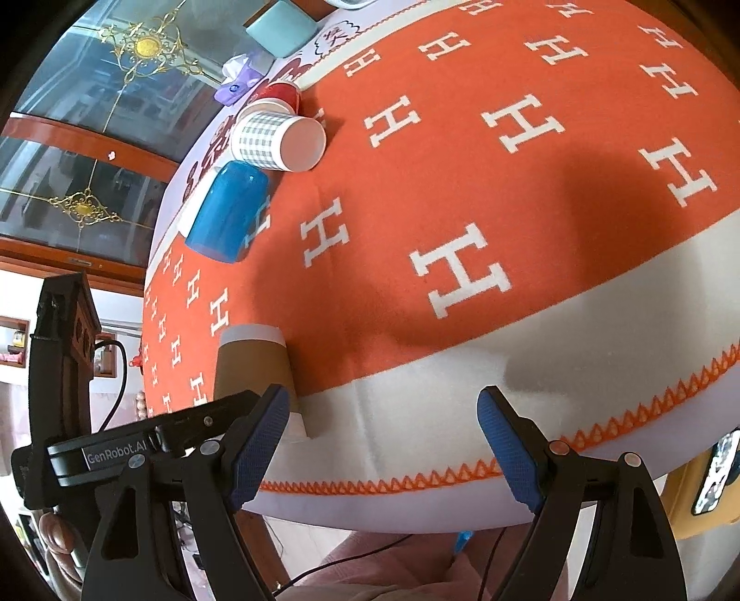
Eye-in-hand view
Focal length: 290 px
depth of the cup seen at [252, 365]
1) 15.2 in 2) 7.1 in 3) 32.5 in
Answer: 2
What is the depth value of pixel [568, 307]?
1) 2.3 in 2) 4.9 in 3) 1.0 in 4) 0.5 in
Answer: 2
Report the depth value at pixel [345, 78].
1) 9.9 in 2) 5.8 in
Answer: 1
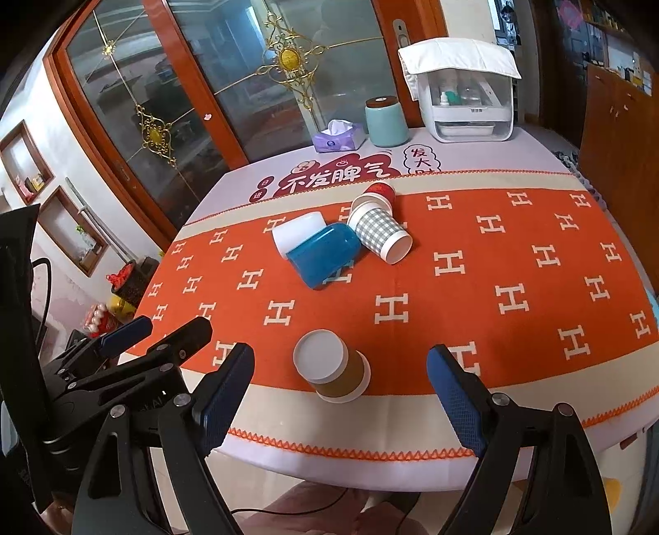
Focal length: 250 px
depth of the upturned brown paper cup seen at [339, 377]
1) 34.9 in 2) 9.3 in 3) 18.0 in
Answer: 2
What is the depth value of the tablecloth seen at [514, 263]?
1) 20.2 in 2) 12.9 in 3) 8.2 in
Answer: 2
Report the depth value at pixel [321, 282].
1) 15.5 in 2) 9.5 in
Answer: 1
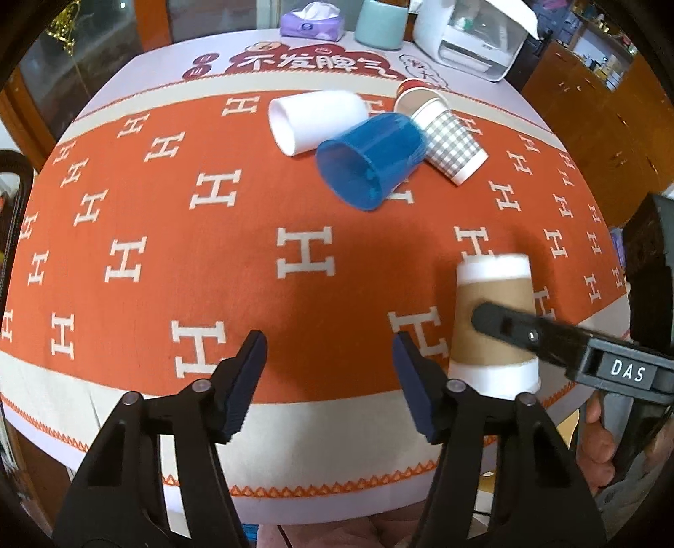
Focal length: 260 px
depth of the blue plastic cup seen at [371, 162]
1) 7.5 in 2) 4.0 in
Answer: 1
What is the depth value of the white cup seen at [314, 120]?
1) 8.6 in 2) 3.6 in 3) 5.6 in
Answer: 1
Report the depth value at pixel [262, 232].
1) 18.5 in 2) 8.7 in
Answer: 2
